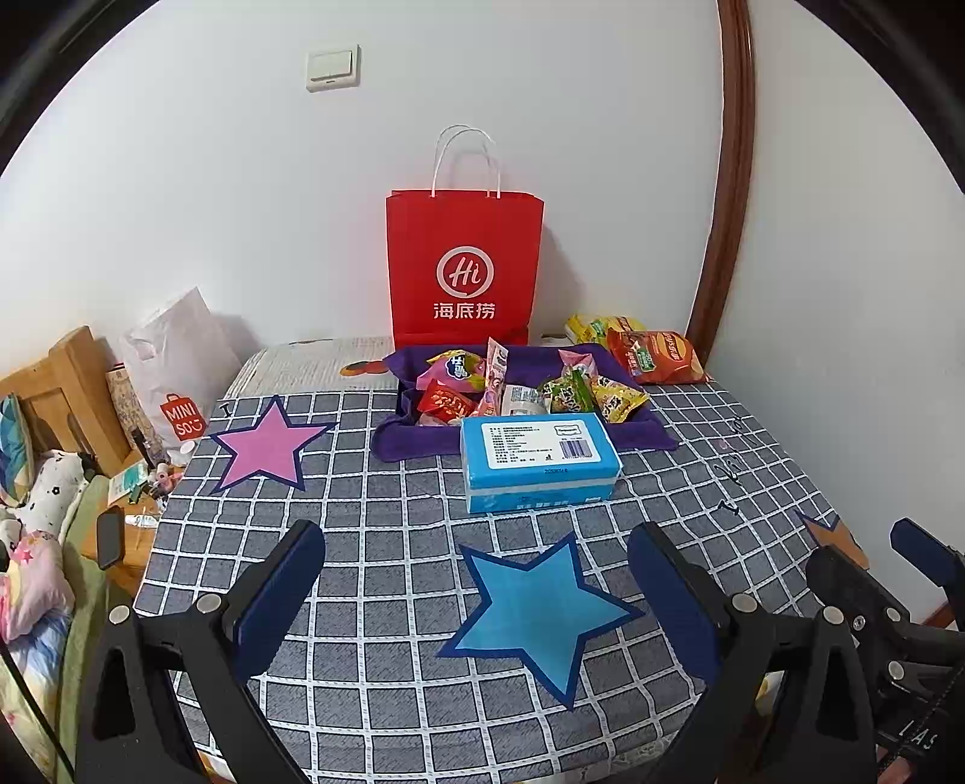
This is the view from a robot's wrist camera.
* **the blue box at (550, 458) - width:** 9.7 cm
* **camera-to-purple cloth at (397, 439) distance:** 41.1 cm
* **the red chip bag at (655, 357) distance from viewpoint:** 57.0 cm
